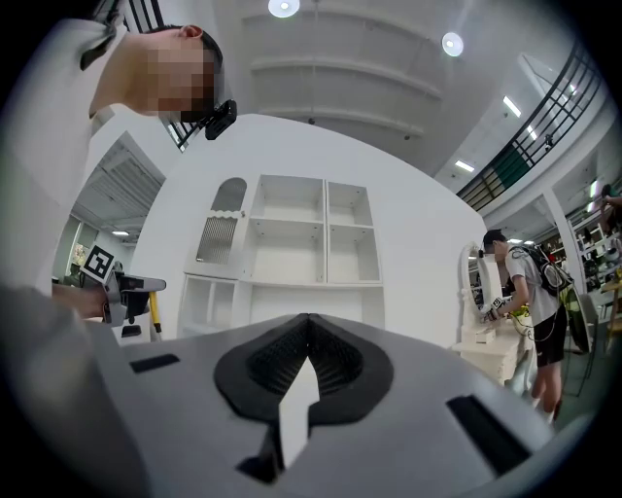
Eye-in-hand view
what depth is the spot at <339, 177> at
[m]

~1.20 metres

what depth is the spot at <334, 190> at
[m]

~0.93 metres

what depth is the spot at <182, 319> at
[m]

~0.51 metres

what depth is the spot at <405, 142> at
[m]

~3.79 metres

what depth is the spot at <358, 297> at
[m]

~0.89 metres

what depth is the spot at <363, 166> at
[m]

~1.30 metres

At what distance from the camera does the spot at <360, 135> appear? [m]

~3.90 metres

Determine the distance from the spot at <360, 135> to the spot at <358, 297>. [m]

~4.95 metres

